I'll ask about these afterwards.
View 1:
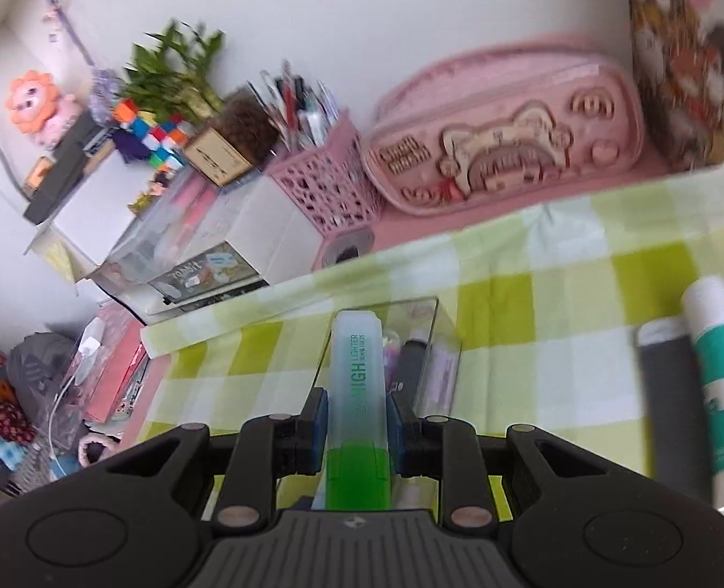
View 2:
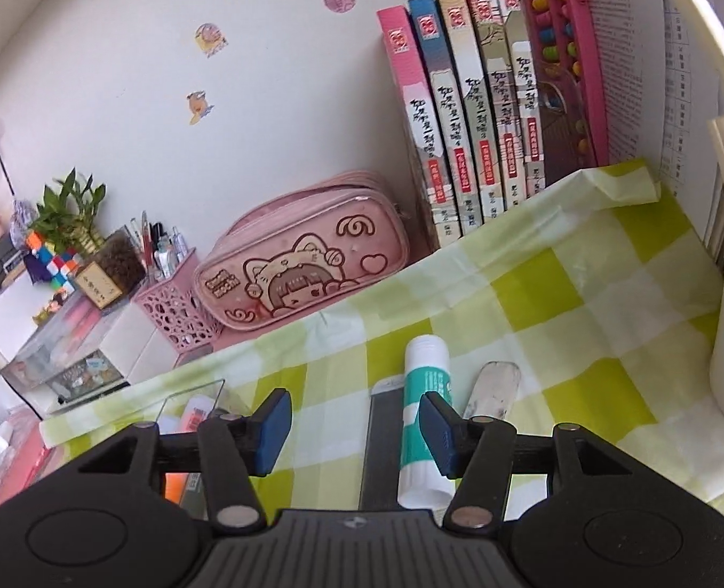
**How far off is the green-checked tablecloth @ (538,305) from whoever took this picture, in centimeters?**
That's 26.8 cm.

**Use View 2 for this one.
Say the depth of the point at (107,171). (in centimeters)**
Somewhere near 40.9 cm.

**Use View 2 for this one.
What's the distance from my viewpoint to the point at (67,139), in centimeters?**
About 37.7 cm.

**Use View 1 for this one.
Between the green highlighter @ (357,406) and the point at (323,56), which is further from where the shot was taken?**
The point at (323,56) is the more distant one.

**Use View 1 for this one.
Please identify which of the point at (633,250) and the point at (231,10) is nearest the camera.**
It looks like the point at (633,250) is nearer.

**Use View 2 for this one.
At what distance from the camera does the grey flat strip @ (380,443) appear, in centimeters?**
Roughly 23.5 cm from the viewpoint.

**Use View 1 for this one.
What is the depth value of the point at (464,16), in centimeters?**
It's about 26.6 cm away.

